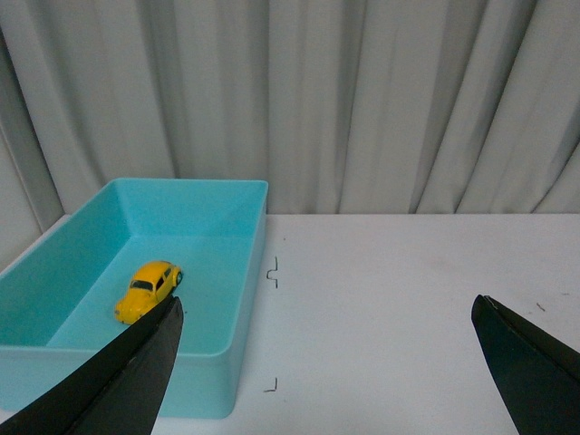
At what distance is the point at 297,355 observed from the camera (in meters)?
0.398

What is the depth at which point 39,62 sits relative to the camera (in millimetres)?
463

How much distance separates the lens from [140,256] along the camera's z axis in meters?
0.544

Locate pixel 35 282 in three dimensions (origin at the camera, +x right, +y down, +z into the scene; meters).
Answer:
(-0.272, 0.064, 0.384)

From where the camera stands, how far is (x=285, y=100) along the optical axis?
50.1cm

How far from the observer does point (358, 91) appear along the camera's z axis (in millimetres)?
487

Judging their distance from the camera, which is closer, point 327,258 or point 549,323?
point 549,323

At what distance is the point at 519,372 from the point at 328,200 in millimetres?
516

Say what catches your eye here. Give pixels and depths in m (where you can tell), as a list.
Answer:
- teal box (249, 300)
- yellow beetle toy (147, 290): 0.414 m

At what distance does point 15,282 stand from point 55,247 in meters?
0.064

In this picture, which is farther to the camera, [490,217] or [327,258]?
[490,217]

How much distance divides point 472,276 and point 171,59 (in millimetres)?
518

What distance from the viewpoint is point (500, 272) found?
531 mm

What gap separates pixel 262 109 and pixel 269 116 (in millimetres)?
15

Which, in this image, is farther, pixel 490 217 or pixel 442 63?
pixel 490 217

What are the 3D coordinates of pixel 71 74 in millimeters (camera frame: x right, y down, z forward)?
(-294, -199, 481)

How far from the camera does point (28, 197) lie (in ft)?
1.861

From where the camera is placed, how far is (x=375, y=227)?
0.639 m
